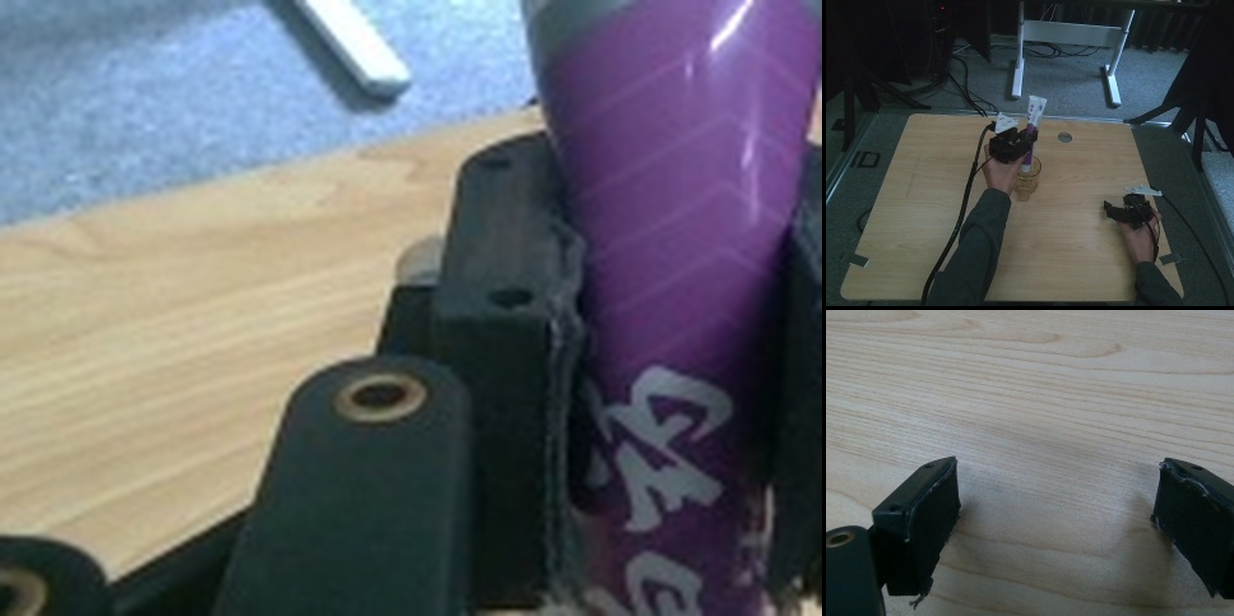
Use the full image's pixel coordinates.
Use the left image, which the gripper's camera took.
pixel x=12, y=393 camera distance: 33.5 cm.
line length the tube at x=688, y=98 to pixel x=558, y=347: 2.2 cm.
shallower of pixel x=42, y=147 and pixel x=669, y=333: Pixel x=669, y=333.
range to pixel x=569, y=37: 8.3 cm.
range to pixel x=558, y=347: 7.8 cm.
